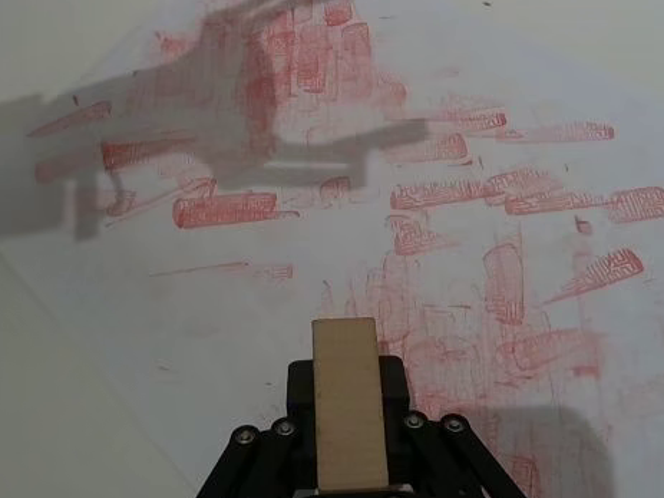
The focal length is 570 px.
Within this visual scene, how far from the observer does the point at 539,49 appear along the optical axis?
8.82 inches

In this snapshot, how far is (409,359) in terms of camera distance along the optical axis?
0.18m

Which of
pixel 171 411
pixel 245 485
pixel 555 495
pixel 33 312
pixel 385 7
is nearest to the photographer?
pixel 245 485

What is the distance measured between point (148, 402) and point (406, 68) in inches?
6.30

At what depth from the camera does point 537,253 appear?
0.19 meters

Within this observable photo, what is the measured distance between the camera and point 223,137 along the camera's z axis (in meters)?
0.23

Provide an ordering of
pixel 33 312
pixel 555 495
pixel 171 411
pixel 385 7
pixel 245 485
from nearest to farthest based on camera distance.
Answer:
pixel 245 485 → pixel 555 495 → pixel 171 411 → pixel 33 312 → pixel 385 7

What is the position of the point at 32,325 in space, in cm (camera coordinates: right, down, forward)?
(-10.9, 2.8, 20.5)

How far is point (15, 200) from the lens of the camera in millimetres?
230

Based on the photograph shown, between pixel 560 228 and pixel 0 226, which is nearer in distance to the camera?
pixel 560 228

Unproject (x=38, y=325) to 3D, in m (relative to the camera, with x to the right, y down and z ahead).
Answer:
(-0.107, 0.028, 0.205)

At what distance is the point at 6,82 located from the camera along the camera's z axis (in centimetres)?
26.0

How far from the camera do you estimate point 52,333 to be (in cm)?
20.2

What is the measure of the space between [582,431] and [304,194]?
12.0 cm

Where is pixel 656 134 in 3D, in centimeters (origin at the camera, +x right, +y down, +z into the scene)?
(11.7, -4.1, 20.1)

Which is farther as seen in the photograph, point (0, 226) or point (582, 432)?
point (0, 226)

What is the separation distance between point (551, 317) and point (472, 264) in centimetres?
3.0

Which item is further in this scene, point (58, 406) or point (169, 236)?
point (169, 236)

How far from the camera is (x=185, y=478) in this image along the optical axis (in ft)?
0.57

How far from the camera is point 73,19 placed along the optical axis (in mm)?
271

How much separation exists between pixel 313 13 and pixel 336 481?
0.649 feet

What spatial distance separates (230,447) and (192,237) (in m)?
0.09

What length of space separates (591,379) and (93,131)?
212 mm
